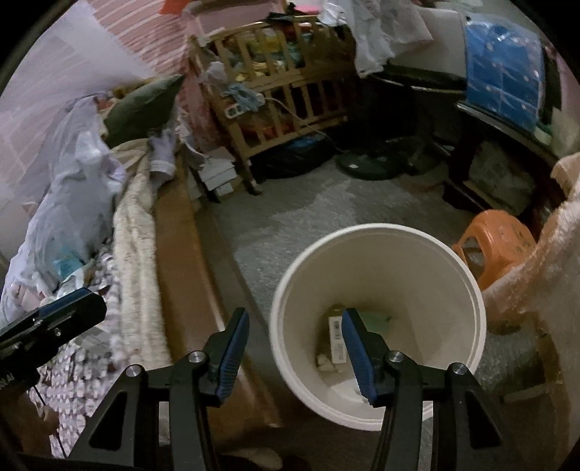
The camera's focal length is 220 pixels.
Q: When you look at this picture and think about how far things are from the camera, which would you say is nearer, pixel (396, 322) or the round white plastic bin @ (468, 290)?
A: The round white plastic bin @ (468, 290)
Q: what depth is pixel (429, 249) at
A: Around 27.6 centimetres
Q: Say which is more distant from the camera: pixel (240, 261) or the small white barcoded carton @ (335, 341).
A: Pixel (240, 261)
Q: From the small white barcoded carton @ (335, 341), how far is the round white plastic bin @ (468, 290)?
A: Around 24.7 centimetres
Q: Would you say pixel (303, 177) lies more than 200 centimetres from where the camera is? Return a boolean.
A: False
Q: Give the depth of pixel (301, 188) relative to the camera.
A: Around 104.1 centimetres
